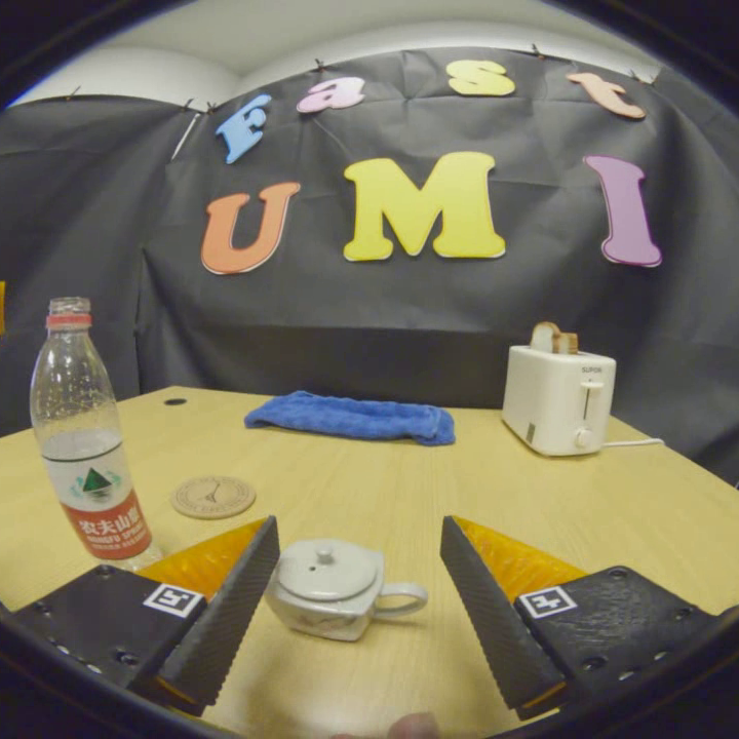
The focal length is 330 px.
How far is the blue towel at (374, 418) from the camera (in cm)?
58.9
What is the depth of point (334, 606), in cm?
11.4
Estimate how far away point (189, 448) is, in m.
0.427
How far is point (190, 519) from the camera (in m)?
0.251
